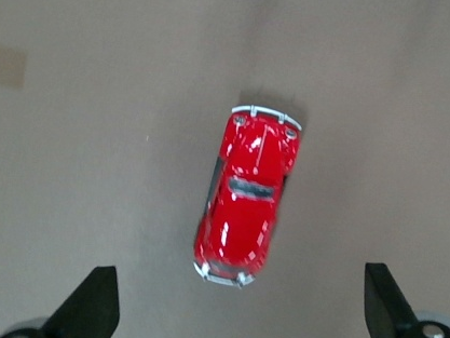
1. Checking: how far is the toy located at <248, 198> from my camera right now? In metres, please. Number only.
0.241
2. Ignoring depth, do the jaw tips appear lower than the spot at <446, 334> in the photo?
no
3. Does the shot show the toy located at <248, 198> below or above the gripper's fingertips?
above
